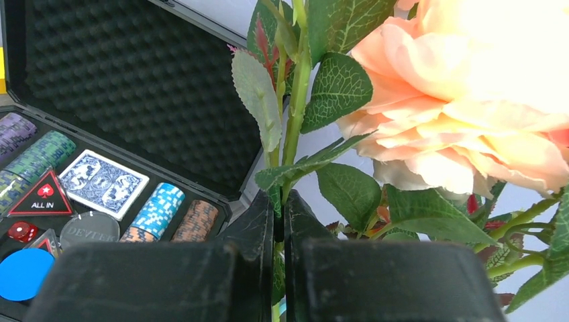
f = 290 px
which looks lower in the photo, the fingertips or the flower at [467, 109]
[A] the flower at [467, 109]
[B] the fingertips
B
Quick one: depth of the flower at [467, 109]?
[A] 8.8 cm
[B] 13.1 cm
A
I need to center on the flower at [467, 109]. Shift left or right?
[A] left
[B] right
B
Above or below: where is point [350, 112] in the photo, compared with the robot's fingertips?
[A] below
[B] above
B
